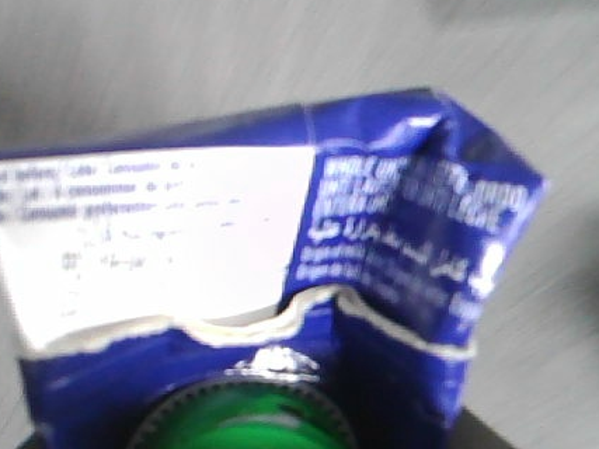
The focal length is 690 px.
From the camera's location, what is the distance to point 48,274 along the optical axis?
0.066 m

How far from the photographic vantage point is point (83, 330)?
0.071m

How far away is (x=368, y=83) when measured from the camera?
450 millimetres

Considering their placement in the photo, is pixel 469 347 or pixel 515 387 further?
pixel 515 387

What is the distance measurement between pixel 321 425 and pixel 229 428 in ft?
0.045

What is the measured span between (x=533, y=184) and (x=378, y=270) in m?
0.022

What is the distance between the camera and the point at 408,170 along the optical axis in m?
0.077

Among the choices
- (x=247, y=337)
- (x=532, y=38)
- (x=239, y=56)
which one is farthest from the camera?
(x=532, y=38)

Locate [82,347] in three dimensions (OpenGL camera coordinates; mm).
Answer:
(-23, -13, -71)

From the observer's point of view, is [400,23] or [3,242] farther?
[400,23]

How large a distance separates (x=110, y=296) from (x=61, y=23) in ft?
1.353

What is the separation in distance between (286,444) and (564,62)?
46.4 centimetres

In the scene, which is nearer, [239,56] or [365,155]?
[365,155]

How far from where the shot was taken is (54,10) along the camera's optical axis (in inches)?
17.26

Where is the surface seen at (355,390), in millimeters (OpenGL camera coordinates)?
(7, -21, -89)

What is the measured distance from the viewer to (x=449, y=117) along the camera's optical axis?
0.075m

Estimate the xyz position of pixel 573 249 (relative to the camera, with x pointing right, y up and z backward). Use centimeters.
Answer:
(16.9, -1.5, -43.7)

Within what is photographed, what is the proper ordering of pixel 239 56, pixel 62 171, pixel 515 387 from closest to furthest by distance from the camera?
pixel 62 171 → pixel 515 387 → pixel 239 56

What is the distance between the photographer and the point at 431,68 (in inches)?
18.18

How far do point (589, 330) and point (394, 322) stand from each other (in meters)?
0.377

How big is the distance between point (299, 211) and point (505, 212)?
0.021 m

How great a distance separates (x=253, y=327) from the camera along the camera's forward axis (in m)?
0.081

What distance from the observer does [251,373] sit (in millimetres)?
85
